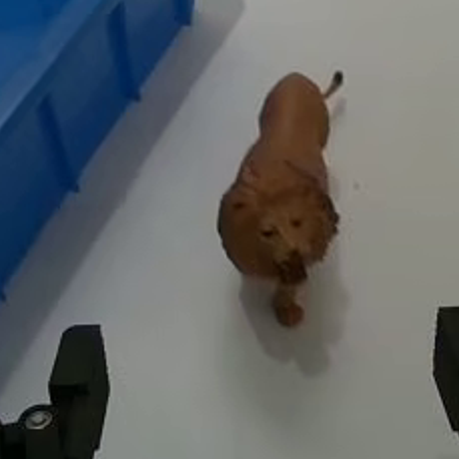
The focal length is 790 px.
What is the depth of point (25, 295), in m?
0.263
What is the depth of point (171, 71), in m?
0.328
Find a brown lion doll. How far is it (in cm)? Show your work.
Location: (279, 221)
Edges: (239, 171), (334, 208)
Size in the image = √((334 − 239)² + (208 − 171)²) = 102 px
Real size ≈ 2.7 cm
Distance from the camera = focal length × real size ÷ size in the image = 790 × 2.7 ÷ 102 = 20.9 cm
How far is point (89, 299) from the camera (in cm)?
26.2
